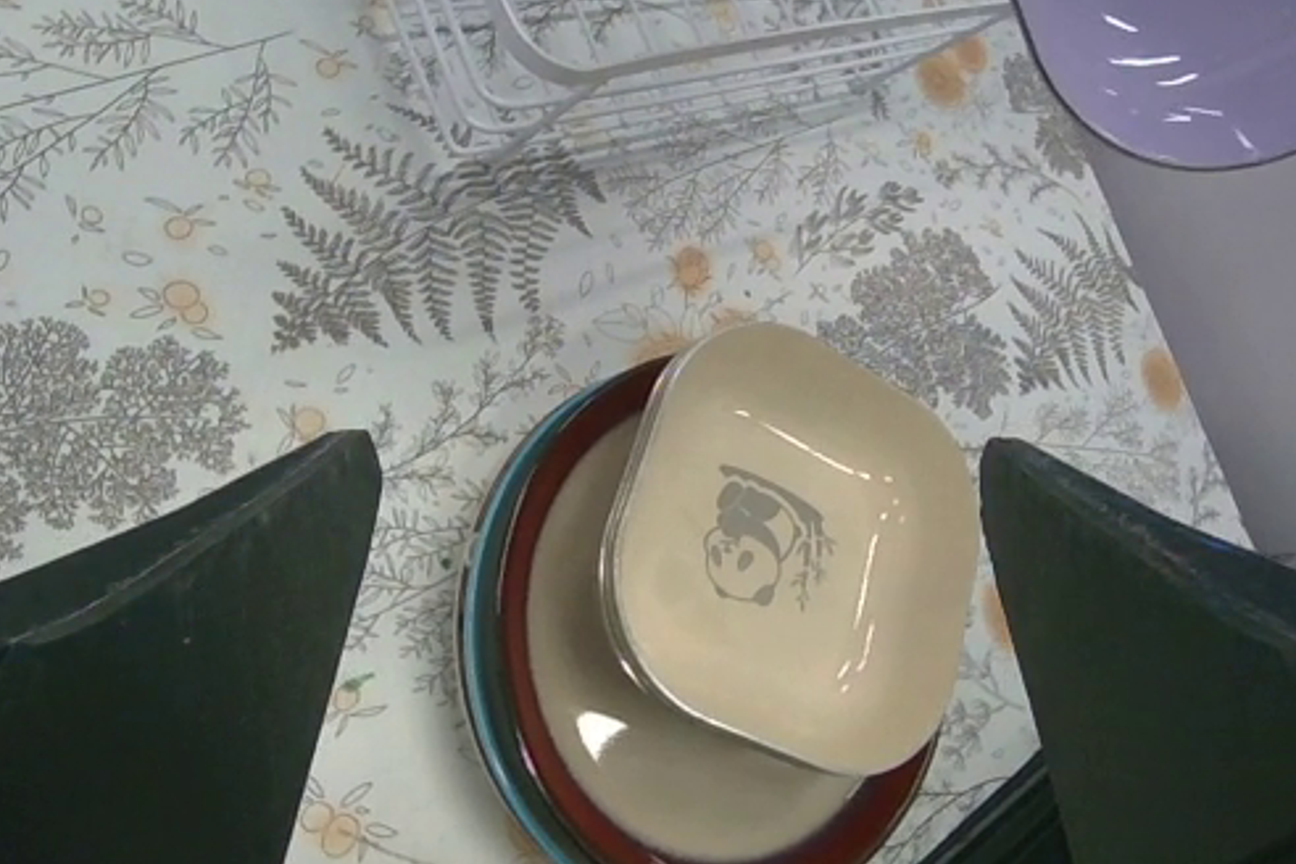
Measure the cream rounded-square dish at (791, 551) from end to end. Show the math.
True size ≈ 14.2 cm
Edge pixels: (736, 733), (863, 368)
Apparent size = √((863 - 736)² + (733 - 368)²) = 386 px
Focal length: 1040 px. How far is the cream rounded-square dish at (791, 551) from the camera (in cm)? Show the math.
Distance = focal length × true size / apparent size = 1040 × 14.2 / 386 = 38.3 cm
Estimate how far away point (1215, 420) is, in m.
0.675
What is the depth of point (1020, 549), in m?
0.134
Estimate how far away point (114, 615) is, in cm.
8.2
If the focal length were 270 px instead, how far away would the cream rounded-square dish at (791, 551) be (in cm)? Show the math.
Distance = focal length × true size / apparent size = 270 × 14.2 / 386 = 9.9 cm
